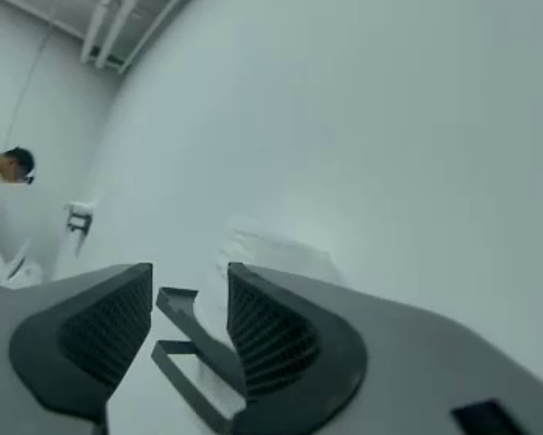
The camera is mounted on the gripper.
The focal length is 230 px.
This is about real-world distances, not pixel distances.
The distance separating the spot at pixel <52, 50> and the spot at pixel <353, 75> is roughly 2.638 metres.
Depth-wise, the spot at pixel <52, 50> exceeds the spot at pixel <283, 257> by 0.971 metres.
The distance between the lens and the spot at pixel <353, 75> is 0.276 metres.
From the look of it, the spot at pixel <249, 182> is 0.357 metres from the camera.
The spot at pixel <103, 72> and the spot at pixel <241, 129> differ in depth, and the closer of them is the spot at pixel <241, 129>.
